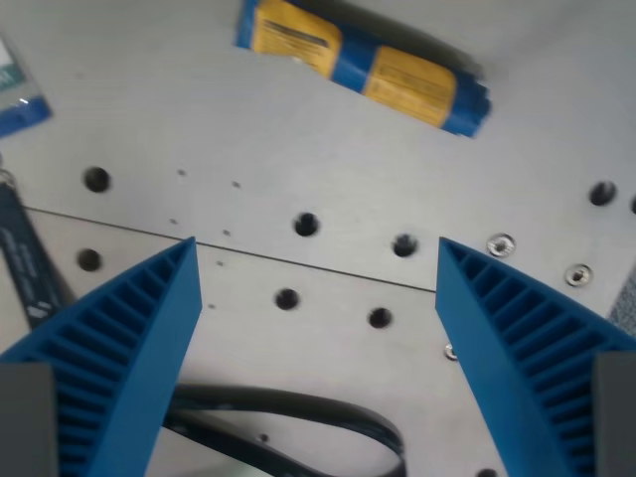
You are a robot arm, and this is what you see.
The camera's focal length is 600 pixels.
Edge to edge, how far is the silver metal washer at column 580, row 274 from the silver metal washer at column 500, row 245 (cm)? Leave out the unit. 4.4
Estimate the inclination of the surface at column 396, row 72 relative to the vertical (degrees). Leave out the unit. 68
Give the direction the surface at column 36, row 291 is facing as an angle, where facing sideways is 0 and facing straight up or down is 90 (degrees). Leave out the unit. 80
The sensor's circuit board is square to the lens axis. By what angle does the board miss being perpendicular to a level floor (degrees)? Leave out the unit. 64
